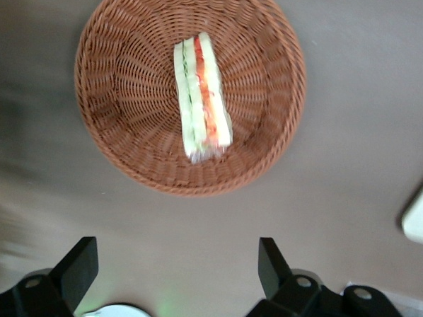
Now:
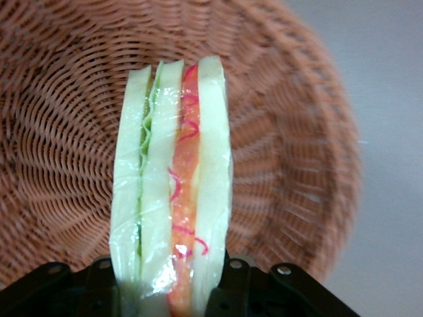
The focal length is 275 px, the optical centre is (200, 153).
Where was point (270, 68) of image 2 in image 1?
[244, 11]
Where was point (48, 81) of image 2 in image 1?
[129, 49]
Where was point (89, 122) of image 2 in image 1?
[155, 66]
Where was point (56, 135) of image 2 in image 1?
[138, 79]
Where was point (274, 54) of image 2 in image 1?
[244, 3]
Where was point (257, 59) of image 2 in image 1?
[237, 8]
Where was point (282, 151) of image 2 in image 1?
[263, 58]
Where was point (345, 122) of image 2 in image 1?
[286, 30]
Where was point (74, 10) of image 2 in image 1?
[140, 6]
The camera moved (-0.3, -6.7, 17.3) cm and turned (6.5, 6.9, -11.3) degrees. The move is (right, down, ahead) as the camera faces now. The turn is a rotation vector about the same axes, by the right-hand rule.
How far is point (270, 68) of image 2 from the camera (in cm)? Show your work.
Same point in image 1: (244, 11)
Lens distortion: small
Without the rotation = (244, 11) rotated by (-6.5, -6.9, 11.3) degrees = (232, 58)
Parallax in x = 232 − 270 = -38 px
Pixels from centre = 232 − 200 = 32 px
Depth = (focal length × move right − pixels from centre × move ahead) / parallax = (275 × (-0.3) − 32 × 17.3) / (-38) = (-82.5 − 553.6) / (-38) = -636.1 / (-38) = 16.7 cm
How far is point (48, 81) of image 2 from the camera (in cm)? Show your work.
Same point in image 1: (129, 49)
Lens distortion: small
Without the rotation = (129, 49) rotated by (-6.5, -6.9, 11.3) degrees = (115, 65)
Parallax in x = 115 − 48 = 67 px
Pixels from centre = 115 − 200 = -85 px
Depth = (focal length × move right − pixels from centre × move ahead) / parallax = (275 × (-0.3) − (-85) × 17.3) / 67 = (-82.5 − (-1470.5)) / 67 = 1388 / 67 = 20.7 cm
